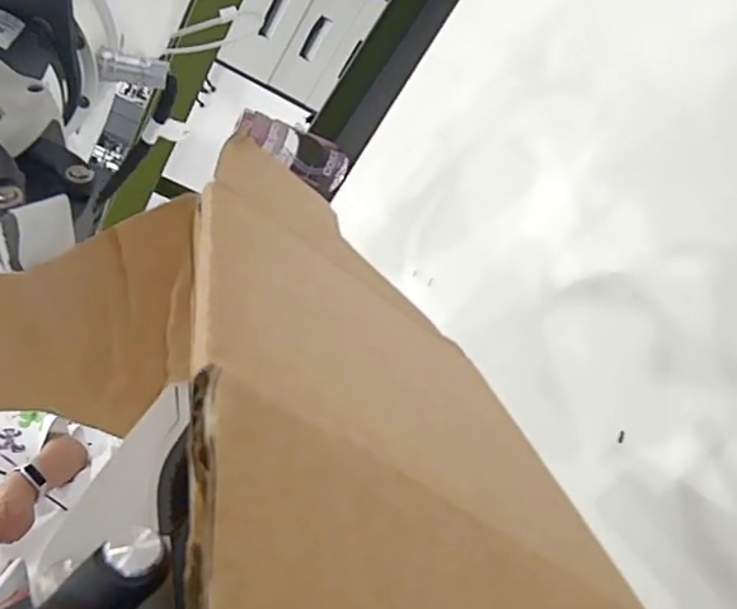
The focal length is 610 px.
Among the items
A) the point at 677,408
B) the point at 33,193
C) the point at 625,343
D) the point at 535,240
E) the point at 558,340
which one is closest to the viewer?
the point at 33,193

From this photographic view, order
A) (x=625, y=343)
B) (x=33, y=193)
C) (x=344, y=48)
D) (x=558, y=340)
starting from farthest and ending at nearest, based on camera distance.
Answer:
(x=344, y=48), (x=558, y=340), (x=625, y=343), (x=33, y=193)

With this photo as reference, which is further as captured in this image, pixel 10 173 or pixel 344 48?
pixel 344 48

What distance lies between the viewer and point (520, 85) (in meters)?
0.39

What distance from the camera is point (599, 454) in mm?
254

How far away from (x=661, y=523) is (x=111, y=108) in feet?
0.87

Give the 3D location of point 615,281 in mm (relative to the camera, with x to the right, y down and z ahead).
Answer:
(102, -10, 280)

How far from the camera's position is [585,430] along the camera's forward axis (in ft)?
0.87

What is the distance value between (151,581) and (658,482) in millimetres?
207

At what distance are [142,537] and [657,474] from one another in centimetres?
20.7

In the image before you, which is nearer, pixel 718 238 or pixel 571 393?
pixel 718 238

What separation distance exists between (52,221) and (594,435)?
21.9 centimetres

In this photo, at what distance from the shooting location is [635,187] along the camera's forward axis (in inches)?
11.39

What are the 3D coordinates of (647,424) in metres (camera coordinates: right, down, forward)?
(0.102, 0.044, 0.243)

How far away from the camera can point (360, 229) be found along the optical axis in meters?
0.51

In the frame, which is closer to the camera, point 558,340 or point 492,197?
point 558,340

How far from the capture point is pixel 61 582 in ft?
0.22

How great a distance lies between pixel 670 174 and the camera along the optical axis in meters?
0.28

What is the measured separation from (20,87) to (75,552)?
171 millimetres

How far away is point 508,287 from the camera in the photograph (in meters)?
0.34

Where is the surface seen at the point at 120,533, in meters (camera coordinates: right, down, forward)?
(-0.036, 0.033, 0.080)

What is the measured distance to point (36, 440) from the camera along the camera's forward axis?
895mm

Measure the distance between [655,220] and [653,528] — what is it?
0.405ft
